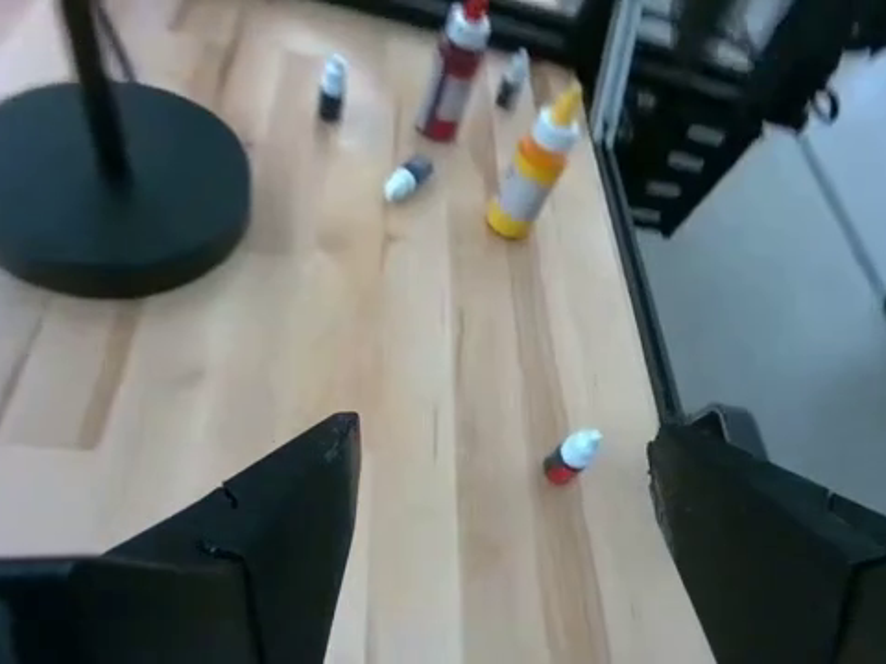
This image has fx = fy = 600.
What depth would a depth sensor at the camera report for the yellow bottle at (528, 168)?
About 39.4 cm
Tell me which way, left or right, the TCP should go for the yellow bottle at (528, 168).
Right
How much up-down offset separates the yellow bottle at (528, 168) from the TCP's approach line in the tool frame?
Up by 2.6 cm
